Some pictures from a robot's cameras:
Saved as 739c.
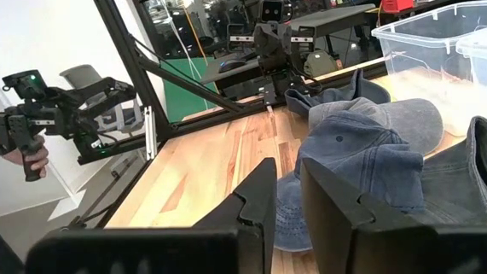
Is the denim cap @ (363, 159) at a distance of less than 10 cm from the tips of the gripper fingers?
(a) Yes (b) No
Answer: (b)
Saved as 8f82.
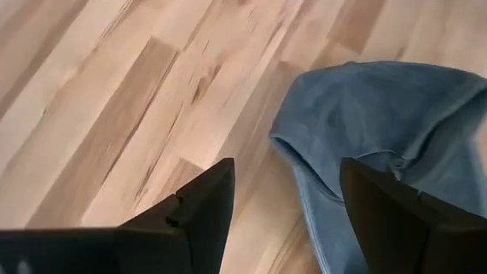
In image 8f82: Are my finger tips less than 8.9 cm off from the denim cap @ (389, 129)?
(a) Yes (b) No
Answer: (b)
